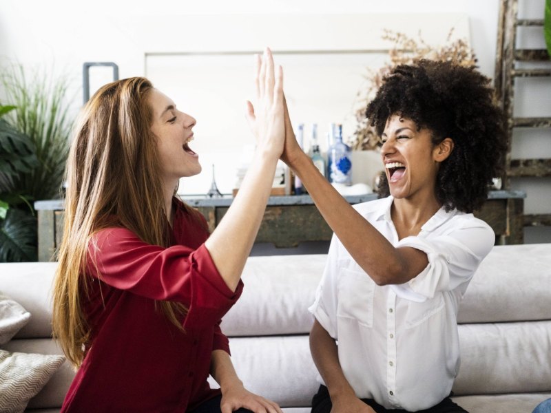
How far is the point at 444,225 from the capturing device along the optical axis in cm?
140

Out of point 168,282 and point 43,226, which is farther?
point 43,226

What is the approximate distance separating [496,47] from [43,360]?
3117 mm

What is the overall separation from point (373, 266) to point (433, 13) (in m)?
2.75

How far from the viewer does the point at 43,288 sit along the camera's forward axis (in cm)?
176

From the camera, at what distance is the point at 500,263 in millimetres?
1981

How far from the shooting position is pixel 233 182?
3.38 m

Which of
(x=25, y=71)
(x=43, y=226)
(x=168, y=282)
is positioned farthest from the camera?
(x=25, y=71)

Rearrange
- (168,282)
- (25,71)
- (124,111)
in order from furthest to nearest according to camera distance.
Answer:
1. (25,71)
2. (124,111)
3. (168,282)

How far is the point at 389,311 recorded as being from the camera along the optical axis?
1.34 m

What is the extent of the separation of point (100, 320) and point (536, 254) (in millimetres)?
1587

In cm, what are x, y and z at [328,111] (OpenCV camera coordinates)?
(32, -57, 345)

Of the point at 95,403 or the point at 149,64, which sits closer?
the point at 95,403

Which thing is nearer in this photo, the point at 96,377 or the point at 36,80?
the point at 96,377

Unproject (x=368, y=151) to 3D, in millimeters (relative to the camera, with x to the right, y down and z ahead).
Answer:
(556, -333, 3420)

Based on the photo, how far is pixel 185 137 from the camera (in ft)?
4.36

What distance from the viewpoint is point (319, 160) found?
3111mm

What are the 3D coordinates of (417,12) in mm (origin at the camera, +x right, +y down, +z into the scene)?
(872, -1193, 3492)

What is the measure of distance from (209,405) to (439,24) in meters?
2.90

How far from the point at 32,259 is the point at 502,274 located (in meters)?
2.37

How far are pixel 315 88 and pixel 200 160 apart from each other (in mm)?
819

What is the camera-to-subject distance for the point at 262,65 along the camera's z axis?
1.16m

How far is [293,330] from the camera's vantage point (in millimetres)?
1834
